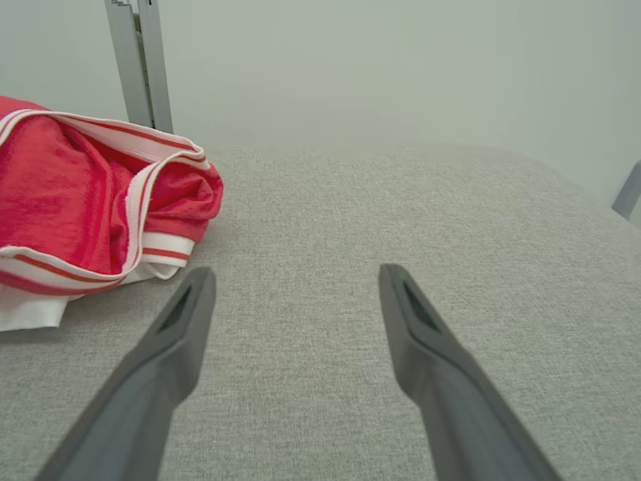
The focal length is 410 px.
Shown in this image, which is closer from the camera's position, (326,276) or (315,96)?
(326,276)

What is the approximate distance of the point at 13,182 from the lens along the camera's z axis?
19.2 centimetres

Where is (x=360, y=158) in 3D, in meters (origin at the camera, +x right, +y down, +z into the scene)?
(0.042, -0.087, 0.445)

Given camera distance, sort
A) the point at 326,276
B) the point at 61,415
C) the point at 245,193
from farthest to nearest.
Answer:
the point at 245,193
the point at 326,276
the point at 61,415

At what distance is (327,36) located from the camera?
26.46 inches

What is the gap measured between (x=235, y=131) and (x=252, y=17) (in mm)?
190

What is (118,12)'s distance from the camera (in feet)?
1.999

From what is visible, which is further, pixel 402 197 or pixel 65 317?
pixel 402 197

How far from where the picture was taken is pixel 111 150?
0.241 m

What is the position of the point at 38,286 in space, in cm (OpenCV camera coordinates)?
(-13.5, 2.2, 18.4)

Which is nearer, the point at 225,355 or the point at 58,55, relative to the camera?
the point at 225,355

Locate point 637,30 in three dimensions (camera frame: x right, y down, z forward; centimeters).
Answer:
(53.9, -35.8, 73.3)

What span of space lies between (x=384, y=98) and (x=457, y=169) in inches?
13.92

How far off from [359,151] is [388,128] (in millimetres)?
345

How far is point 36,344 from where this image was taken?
19.8cm

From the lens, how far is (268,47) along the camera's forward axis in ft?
2.198

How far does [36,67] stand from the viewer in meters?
0.632

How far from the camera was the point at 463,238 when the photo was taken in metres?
0.320

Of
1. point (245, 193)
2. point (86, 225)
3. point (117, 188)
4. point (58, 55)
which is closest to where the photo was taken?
point (86, 225)

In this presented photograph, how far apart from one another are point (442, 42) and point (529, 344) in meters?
0.607

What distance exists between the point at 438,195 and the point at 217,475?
0.952 feet

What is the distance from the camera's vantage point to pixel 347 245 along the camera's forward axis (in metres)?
0.297

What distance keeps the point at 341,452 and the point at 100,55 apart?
2.327ft
